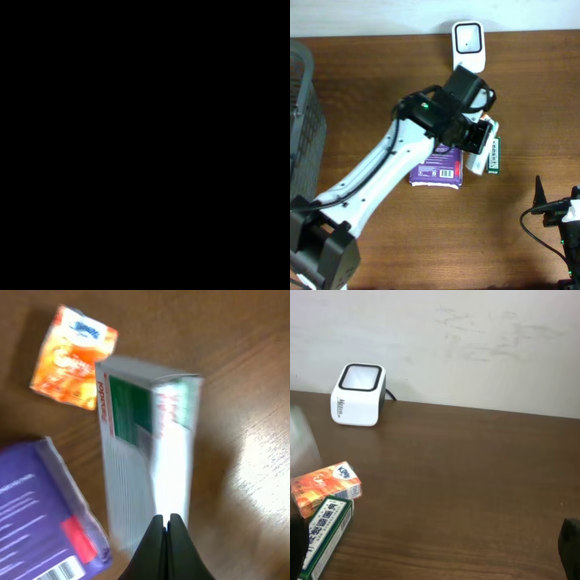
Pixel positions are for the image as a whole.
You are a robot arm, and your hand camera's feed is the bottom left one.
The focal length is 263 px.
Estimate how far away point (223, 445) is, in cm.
29.8
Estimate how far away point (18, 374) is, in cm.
22.7
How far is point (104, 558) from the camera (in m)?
0.206
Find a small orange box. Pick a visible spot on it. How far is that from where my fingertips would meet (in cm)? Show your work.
Where the fingertips would meet: pixel (166, 528), depth ≈ 9.5 cm
Small orange box: pixel (73, 358), depth ≈ 21.7 cm
Forward = object depth - fingertip depth = 21.7 - 9.5 = 12.2 cm
Right of the fingertips ≈ -7.9 cm
Down from the fingertips ≈ -9.7 cm
Straight-line distance = √(forward² + right² + down²) = √(12.2² + (-7.9)² + (-9.7)²) = 17.5 cm
